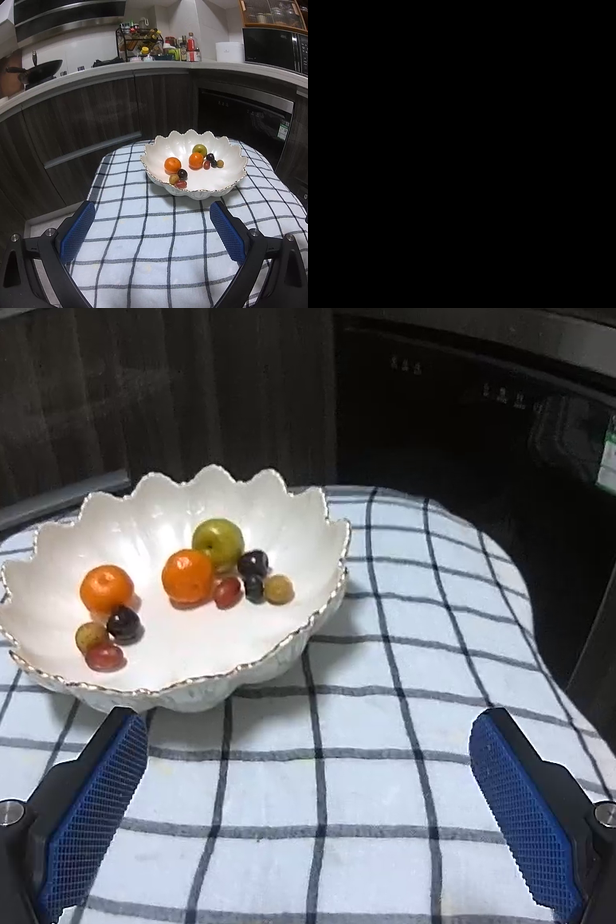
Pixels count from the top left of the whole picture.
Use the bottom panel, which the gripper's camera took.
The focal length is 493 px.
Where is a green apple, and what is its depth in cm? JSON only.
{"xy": [216, 539], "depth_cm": 41.1}
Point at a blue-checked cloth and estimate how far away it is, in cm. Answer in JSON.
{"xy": [342, 745], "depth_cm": 29.0}
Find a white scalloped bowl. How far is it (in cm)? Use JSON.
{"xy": [47, 553], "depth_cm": 39.5}
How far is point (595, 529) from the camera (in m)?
0.494
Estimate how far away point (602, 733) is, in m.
0.556
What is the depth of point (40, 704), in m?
0.321
